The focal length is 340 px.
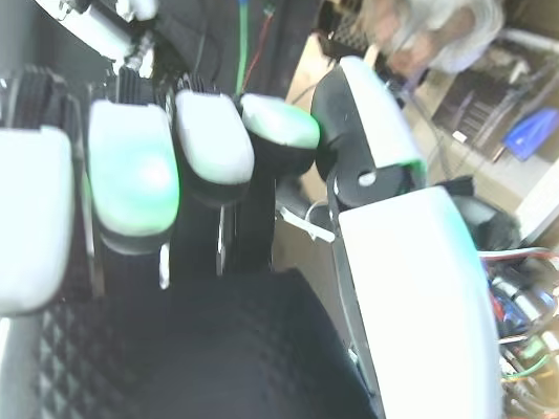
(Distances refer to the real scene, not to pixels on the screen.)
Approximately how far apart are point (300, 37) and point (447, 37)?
0.57m

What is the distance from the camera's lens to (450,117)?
2.16 m

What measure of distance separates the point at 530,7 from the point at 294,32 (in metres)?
1.38

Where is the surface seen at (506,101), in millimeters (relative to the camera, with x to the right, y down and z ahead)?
(1188, -570, 1805)

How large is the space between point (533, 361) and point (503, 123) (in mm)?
1878

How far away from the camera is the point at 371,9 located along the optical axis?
50.59 inches

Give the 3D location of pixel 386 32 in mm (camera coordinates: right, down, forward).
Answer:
(403, -666, 1308)

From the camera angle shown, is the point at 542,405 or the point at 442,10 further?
the point at 442,10

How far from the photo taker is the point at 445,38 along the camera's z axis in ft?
3.84

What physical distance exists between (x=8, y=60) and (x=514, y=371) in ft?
2.63

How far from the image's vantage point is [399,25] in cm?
128.2

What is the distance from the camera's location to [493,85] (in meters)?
1.91

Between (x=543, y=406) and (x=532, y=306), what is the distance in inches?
4.07

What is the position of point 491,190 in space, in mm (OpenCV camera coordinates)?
(1120, -102, 1809)

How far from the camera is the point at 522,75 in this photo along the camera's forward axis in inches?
68.60

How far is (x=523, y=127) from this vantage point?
61.60 inches

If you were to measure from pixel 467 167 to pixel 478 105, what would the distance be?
1.172ft

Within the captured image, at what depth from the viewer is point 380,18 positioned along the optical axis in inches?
50.36

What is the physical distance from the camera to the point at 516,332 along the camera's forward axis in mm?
276
